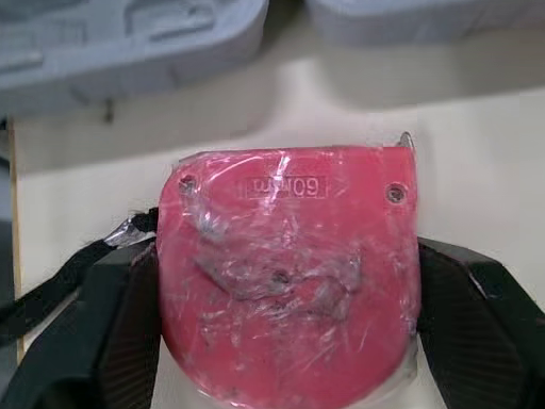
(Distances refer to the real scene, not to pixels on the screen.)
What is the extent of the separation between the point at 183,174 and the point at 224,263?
2.2cm

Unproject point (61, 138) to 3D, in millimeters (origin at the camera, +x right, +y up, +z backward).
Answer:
(-56, 17, -108)

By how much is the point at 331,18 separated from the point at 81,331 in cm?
8.4

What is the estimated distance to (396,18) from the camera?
0.315 feet

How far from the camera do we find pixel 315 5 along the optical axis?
0.098 meters

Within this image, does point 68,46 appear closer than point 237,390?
No

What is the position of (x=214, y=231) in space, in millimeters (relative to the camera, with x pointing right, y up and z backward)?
(-12, -6, -87)

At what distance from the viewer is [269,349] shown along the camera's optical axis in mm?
83

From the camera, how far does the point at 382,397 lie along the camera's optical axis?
90 mm

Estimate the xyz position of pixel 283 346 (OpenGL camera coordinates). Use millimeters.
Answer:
(2, -28, -83)

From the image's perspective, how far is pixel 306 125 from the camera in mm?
107

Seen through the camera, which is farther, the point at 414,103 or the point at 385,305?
the point at 414,103

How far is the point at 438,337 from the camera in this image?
87 millimetres

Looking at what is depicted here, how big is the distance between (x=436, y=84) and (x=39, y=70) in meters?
0.096

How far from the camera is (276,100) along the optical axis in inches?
4.27

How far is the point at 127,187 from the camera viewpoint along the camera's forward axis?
0.105 m

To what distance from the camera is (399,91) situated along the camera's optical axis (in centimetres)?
10.8

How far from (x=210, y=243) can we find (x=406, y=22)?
67mm

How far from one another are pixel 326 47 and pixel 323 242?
0.055 m
